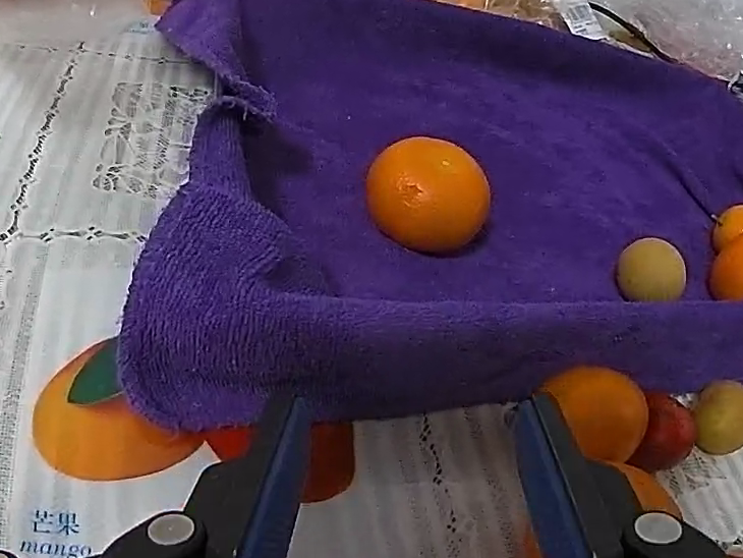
If the round orange @ (x=425, y=184) were slid straight toward the small greenish-brown fruit @ (x=652, y=272), would it move right or left across the image? Answer: right
If a scanner moves across this frame left to right, which of the round orange @ (x=425, y=184) or the small greenish-brown fruit @ (x=652, y=272) gets scanned earlier? Answer: the round orange
